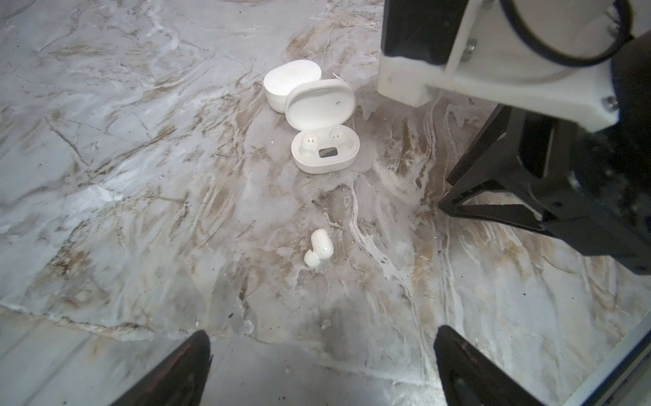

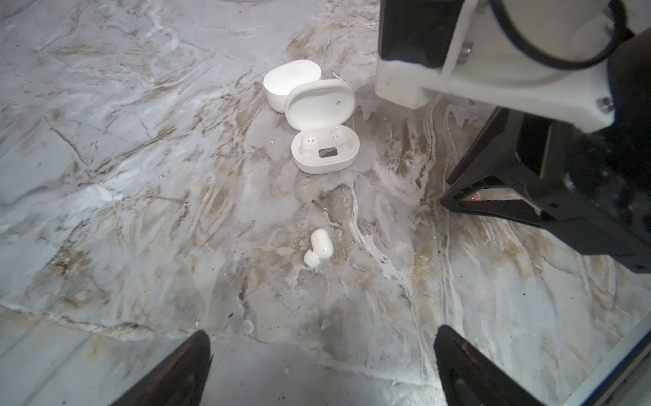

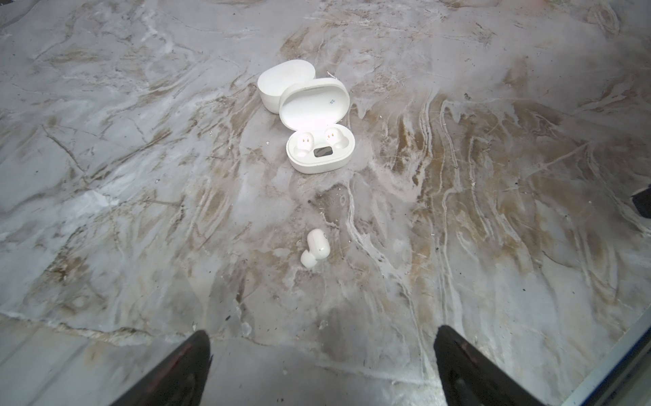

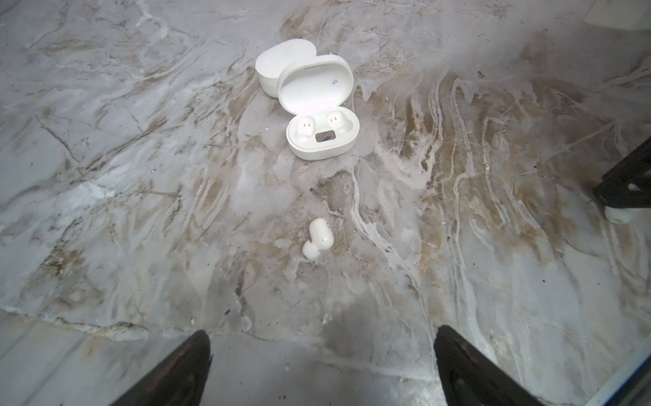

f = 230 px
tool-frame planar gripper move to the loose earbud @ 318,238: Left by 0.0 inches, up by 0.2 inches.
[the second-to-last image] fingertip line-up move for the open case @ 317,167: Left by 0.0 inches, up by 1.3 inches.
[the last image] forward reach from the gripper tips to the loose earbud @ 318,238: 2.7 inches.
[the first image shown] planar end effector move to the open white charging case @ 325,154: Right by 0.2 inches, up by 1.7 inches.
